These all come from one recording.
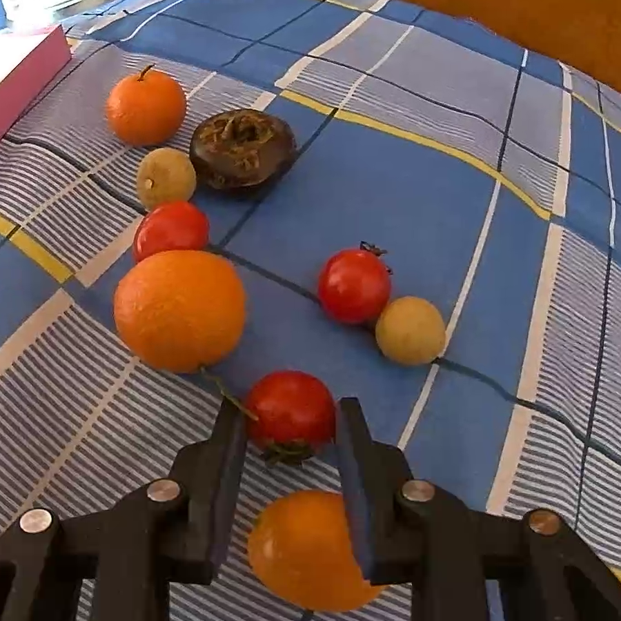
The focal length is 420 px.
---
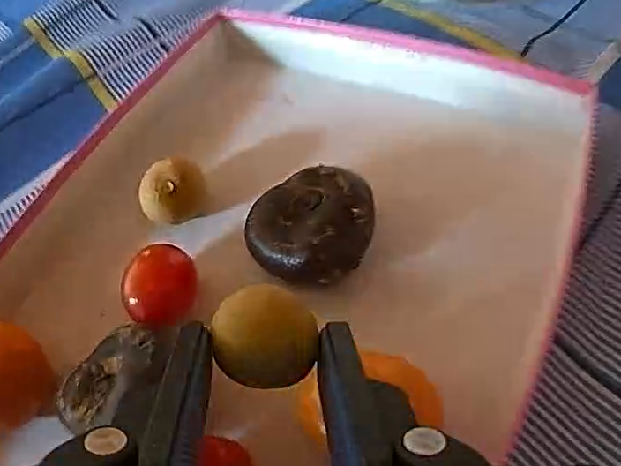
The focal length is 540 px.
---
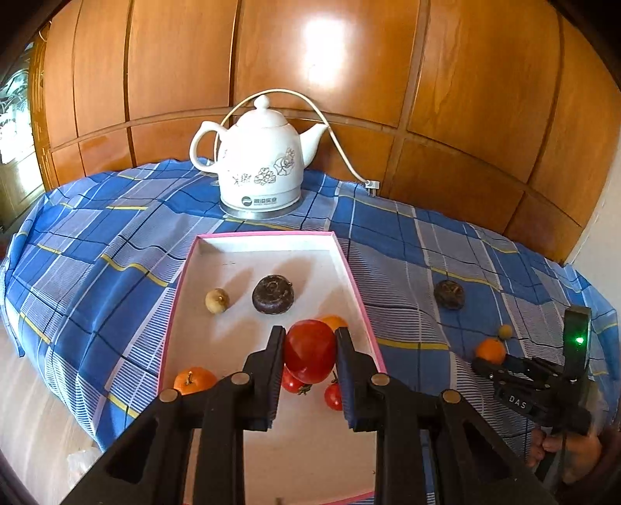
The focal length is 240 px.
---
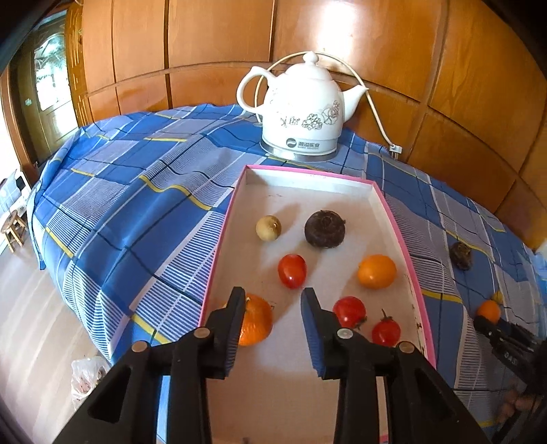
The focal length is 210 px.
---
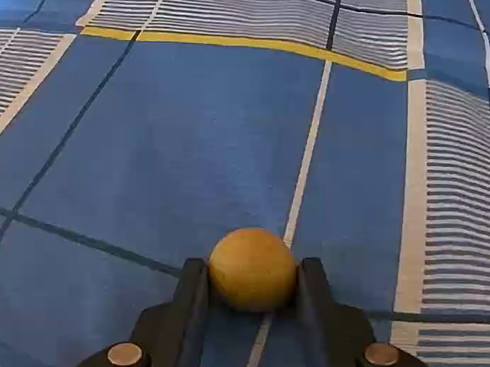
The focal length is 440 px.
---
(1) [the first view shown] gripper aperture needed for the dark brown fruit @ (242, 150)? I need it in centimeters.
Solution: roughly 4.7 centimetres
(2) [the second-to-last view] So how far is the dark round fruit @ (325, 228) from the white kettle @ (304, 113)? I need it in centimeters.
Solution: Best guess: 20.1 centimetres.
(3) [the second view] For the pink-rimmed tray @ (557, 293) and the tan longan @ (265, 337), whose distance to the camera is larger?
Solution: It would be the pink-rimmed tray.
